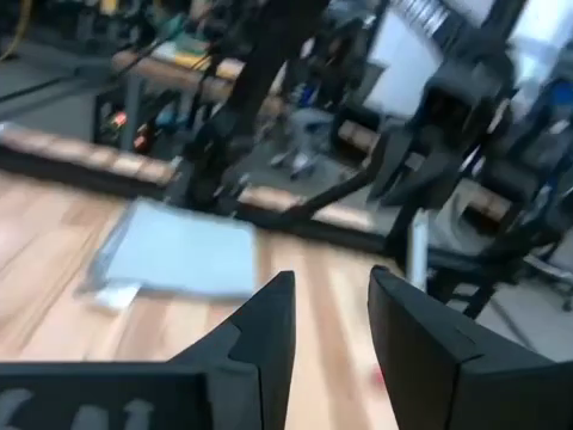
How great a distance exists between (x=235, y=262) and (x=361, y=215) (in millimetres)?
386

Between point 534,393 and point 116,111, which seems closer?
point 534,393

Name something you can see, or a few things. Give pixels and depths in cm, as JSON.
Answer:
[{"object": "grey-blue sheet", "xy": [183, 250], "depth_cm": 55.2}]

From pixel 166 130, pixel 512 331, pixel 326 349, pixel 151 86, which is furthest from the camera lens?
pixel 166 130

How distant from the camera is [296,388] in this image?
16.05 inches

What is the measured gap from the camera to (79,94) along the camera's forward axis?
374.7 cm

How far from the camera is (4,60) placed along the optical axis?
4.043m

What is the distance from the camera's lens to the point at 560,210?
69.0cm

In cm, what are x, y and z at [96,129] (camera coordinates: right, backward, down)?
(-122.4, -250.5, -54.8)

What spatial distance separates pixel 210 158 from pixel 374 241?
1.164 ft

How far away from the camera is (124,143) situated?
210.2 cm

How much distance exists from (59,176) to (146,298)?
1.003ft

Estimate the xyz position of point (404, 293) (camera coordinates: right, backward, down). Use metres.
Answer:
(0.027, -0.087, 0.018)

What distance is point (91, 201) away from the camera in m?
0.618

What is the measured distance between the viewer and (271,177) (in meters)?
3.274

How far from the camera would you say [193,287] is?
0.491 m

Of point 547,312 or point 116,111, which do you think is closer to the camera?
point 116,111

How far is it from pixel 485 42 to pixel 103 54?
4810 mm
